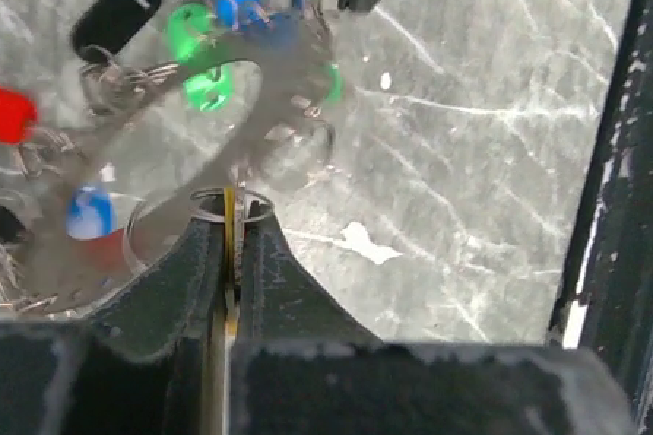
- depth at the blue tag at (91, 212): 27.5 cm.
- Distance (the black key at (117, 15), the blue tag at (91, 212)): 8.8 cm.
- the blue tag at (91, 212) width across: 2.0 cm.
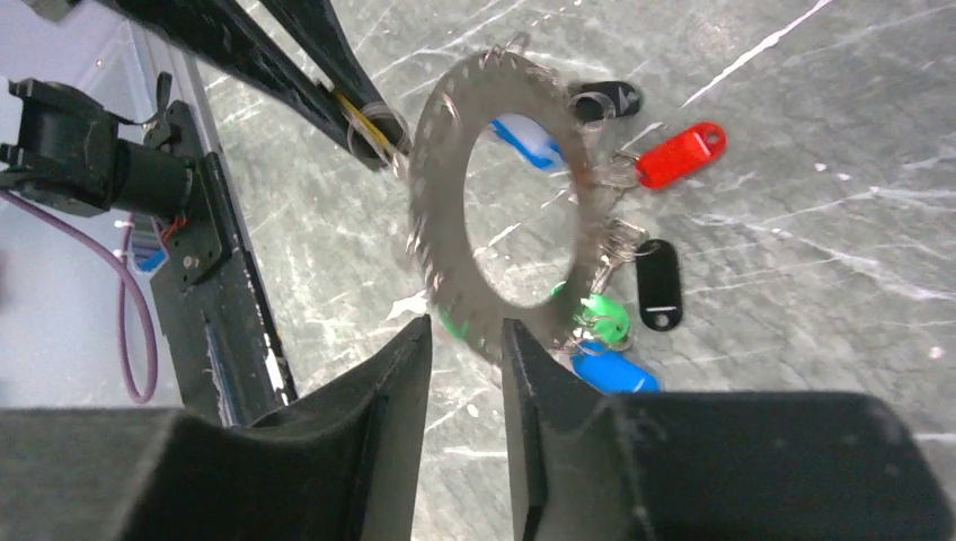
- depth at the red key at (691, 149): 25.0 cm.
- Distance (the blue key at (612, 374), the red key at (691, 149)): 12.2 cm.
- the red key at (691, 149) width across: 2.1 cm.
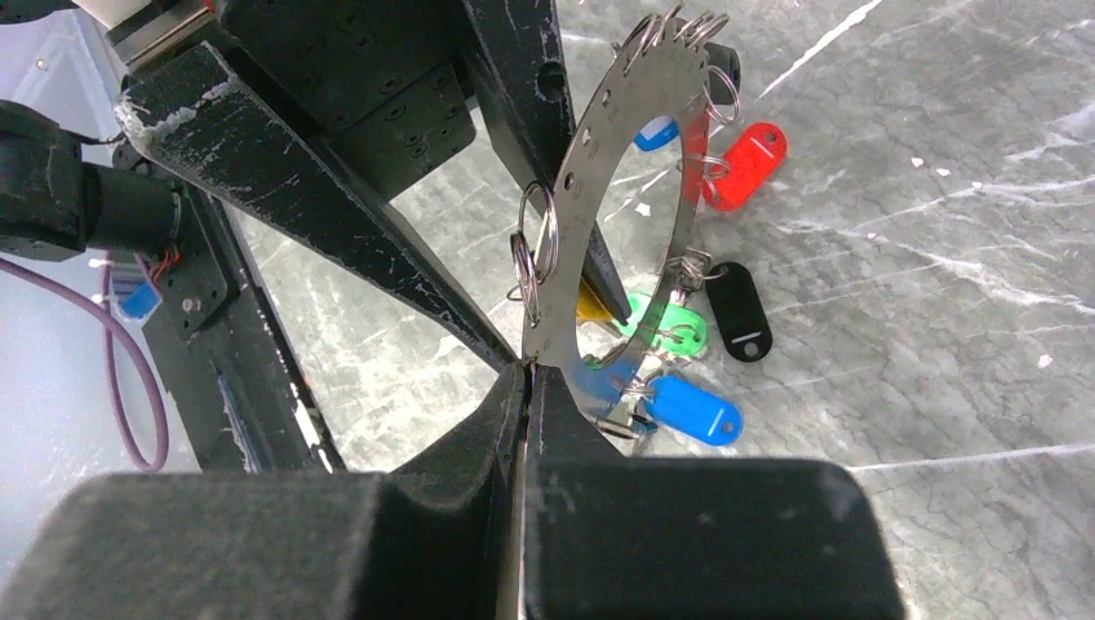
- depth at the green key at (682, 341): 26.9 cm.
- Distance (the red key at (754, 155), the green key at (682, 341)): 9.1 cm.
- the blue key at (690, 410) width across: 2.1 cm.
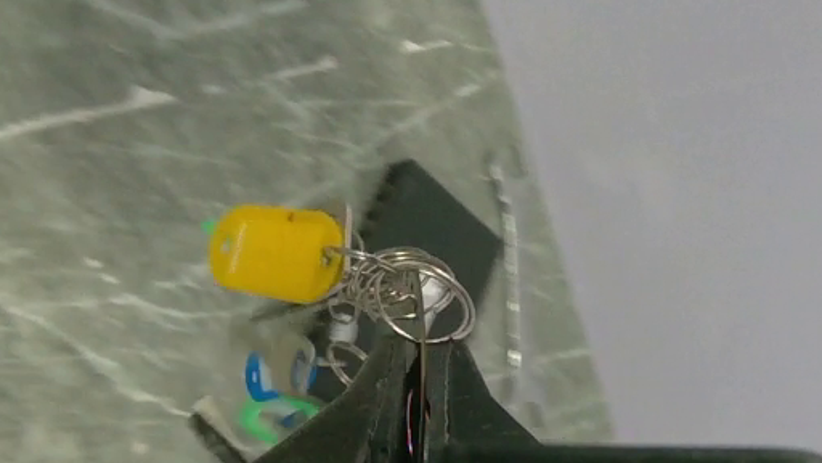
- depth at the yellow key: 16.7 cm.
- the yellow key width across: 2.2 cm.
